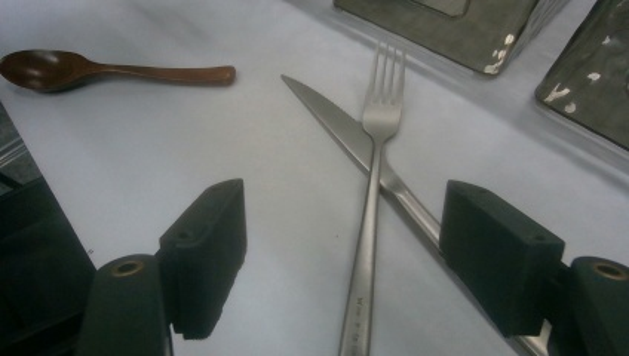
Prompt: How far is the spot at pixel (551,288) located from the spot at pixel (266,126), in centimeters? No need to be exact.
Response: 18 cm

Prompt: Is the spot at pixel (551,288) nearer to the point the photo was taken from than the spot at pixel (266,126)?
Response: Yep

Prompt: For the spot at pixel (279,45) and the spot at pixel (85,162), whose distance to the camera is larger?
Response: The spot at pixel (279,45)

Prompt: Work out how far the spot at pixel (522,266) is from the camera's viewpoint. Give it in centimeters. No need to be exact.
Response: 7 cm

